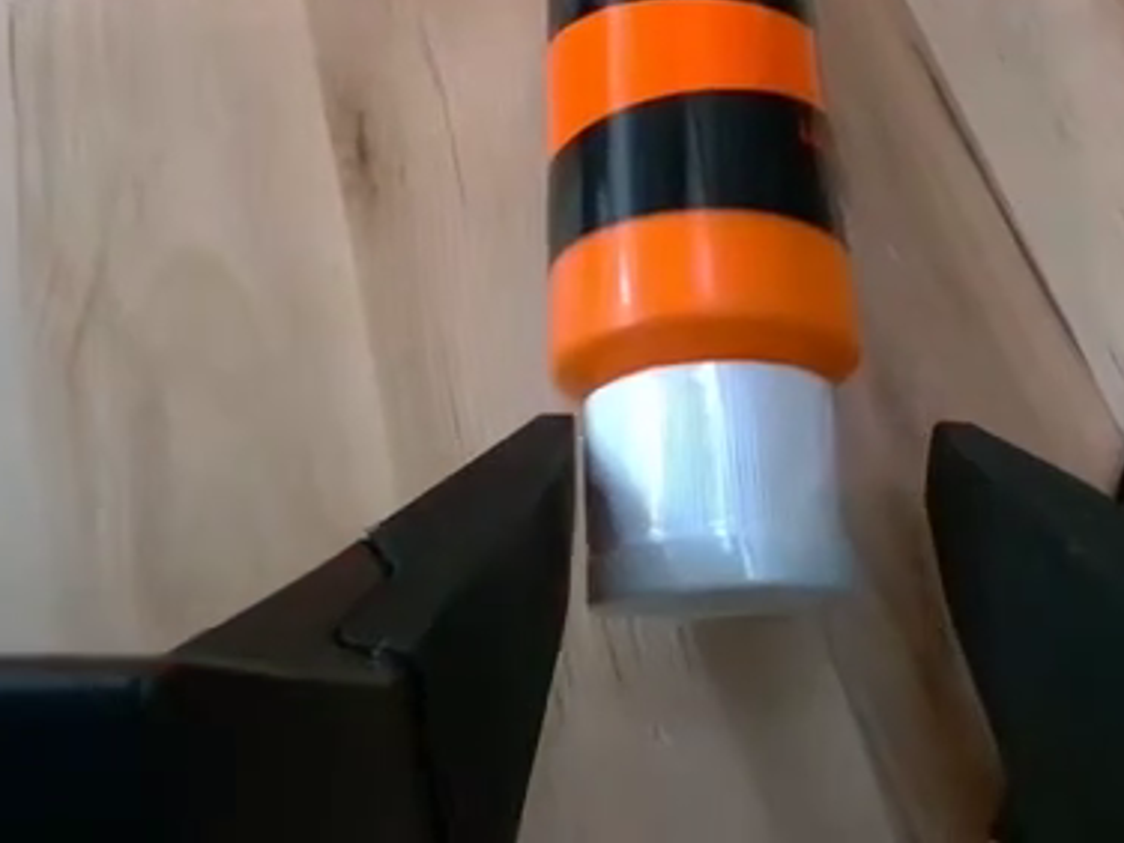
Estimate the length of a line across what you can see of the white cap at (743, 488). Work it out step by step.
Real size ≈ 2.4 cm
Edge pixels: (586, 494), (834, 485)
Apparent size = √((834 - 586)² + (494 - 485)²) = 248 px
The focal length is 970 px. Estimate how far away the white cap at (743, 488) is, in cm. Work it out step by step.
Depth = focal length × real size / apparent size = 970 × 2.4 / 248 = 9.4 cm
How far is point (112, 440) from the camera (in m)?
0.12
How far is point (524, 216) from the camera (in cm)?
13.4
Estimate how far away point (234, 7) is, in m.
0.15
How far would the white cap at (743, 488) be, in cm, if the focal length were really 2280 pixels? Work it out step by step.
Depth = focal length × real size / apparent size = 2280 × 2.4 / 248 = 22.1 cm
